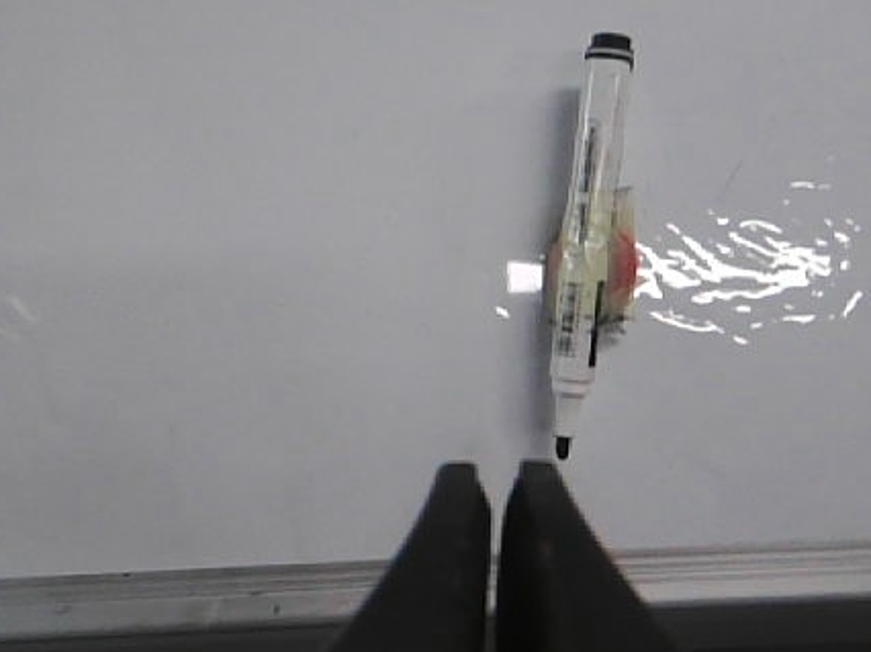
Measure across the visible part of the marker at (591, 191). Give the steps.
Physical size ≈ 13.4 cm
Endpoints: (560, 456), (610, 34)
Apparent size = √((610 - 560)² + (456 - 34)²) = 425 px
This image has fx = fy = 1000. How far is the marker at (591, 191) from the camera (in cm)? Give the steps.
Depth = focal length · physical size / apparent size = 1000 · 13.4 / 425 = 31.5 cm
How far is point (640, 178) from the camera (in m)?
0.342
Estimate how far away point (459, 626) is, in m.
0.080
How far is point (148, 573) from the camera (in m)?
0.325
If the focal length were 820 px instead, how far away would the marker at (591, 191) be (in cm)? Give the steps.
Depth = focal length · physical size / apparent size = 820 · 13.4 / 425 = 25.9 cm
